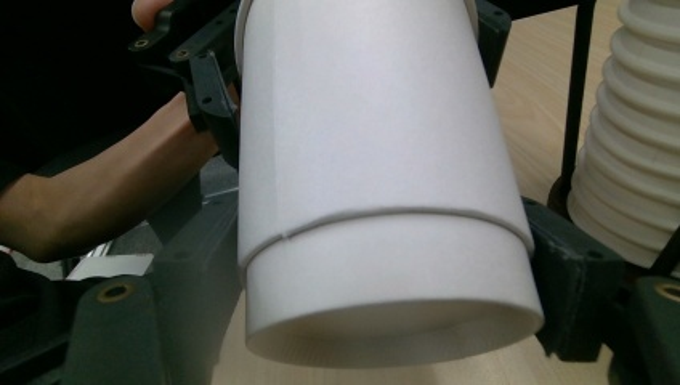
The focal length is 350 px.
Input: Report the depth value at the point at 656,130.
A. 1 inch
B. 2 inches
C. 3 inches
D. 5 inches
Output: D
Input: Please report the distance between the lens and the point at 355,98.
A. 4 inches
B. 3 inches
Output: B
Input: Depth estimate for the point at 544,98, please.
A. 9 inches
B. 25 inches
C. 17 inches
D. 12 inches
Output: D
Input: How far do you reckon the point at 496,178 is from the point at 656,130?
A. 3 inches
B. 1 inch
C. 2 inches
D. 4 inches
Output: D
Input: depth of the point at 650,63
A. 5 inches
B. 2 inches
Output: A
